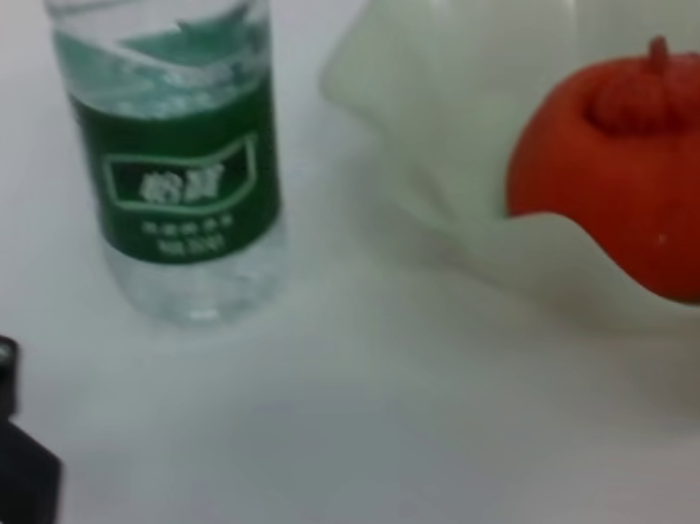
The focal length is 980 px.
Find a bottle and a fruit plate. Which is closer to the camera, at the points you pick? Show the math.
Bottle: at (173, 137), depth ≈ 26.6 cm
Fruit plate: at (425, 106), depth ≈ 36.1 cm
Compare the depths: 26.6 < 36.1
Closer: bottle
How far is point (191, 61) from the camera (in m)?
0.255
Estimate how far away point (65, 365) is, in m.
0.307
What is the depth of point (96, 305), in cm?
32.6
